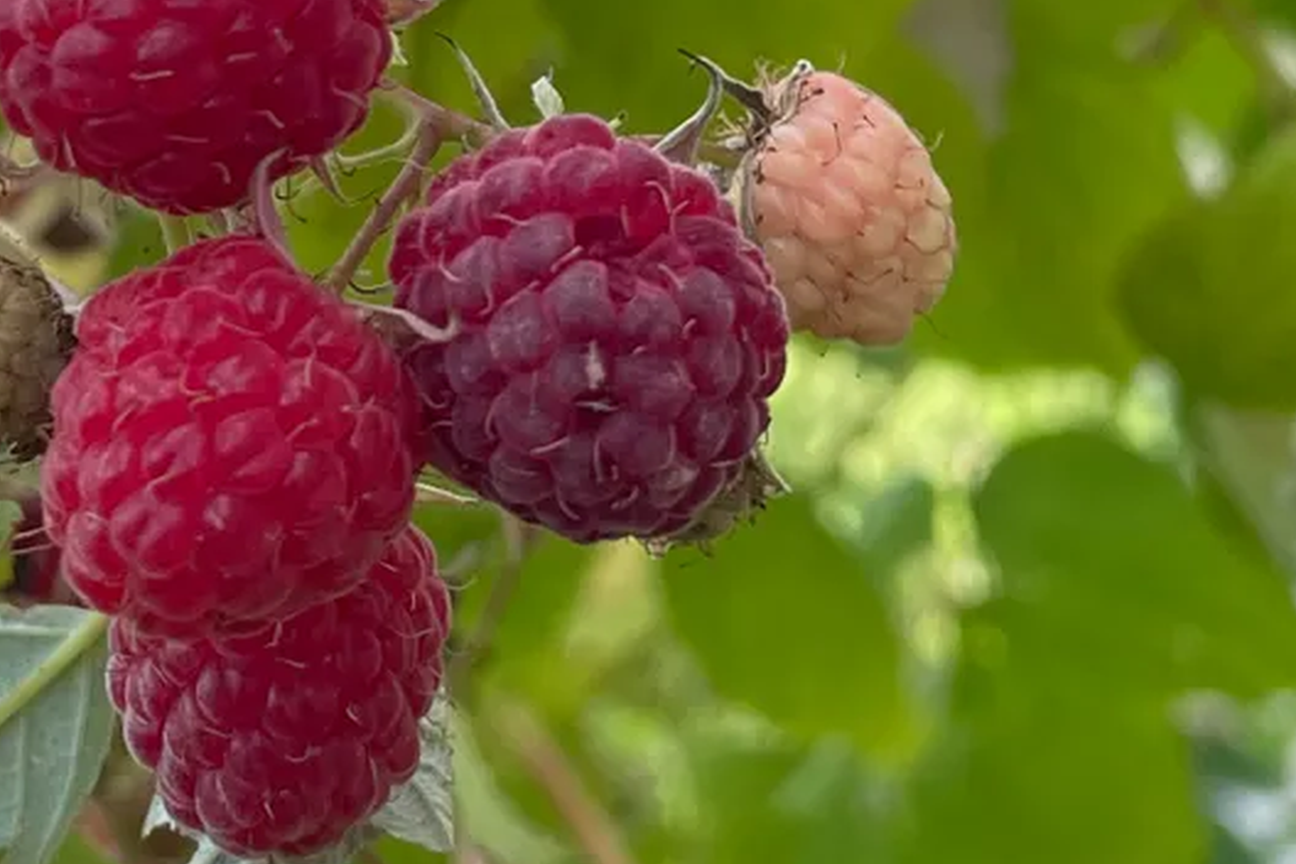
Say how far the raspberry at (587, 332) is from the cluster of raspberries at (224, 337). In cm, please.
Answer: Roughly 1.7 centimeters
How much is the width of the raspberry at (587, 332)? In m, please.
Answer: Roughly 0.021 meters
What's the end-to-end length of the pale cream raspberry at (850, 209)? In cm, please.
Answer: Roughly 1.5 centimeters
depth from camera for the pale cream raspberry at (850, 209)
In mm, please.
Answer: Roughly 133 millimeters
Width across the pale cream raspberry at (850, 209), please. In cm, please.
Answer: Roughly 1.0 centimeters
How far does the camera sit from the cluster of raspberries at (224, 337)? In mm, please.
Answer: Roughly 122 millimeters
